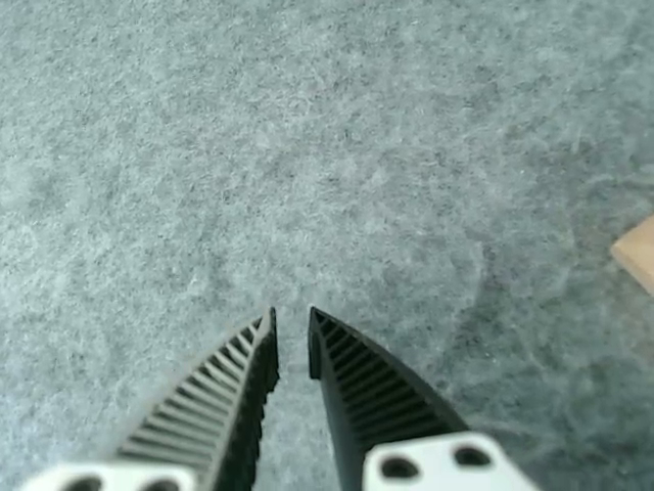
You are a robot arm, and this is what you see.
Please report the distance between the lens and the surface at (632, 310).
0.139 metres

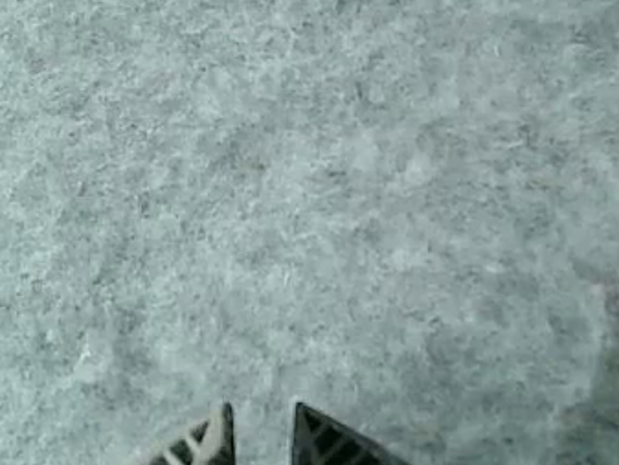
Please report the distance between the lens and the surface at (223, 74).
0.195 metres

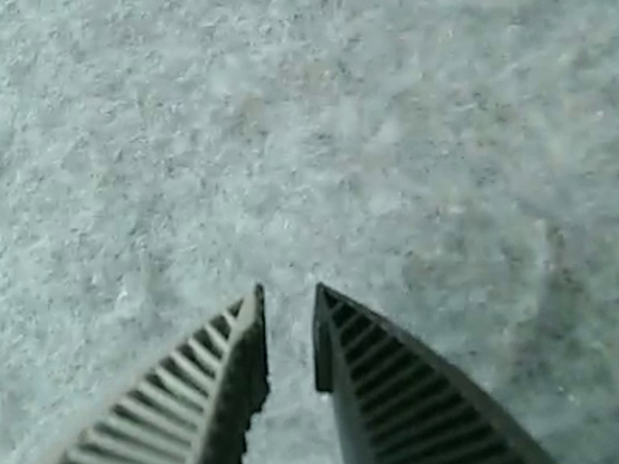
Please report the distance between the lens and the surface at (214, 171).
0.187 metres

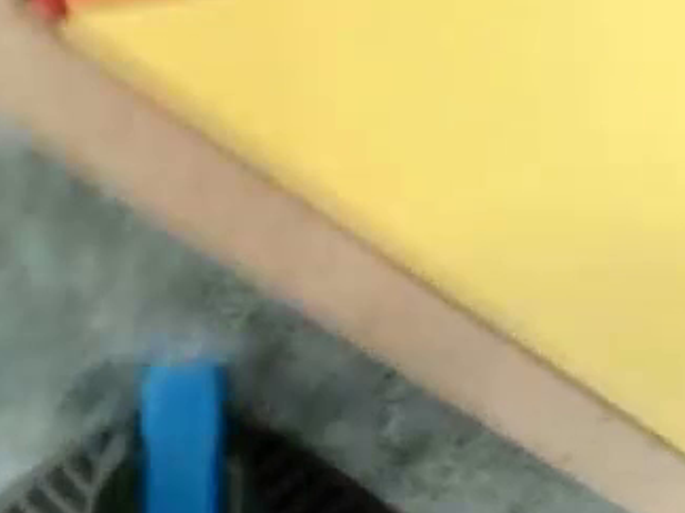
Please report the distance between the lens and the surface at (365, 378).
0.114 metres

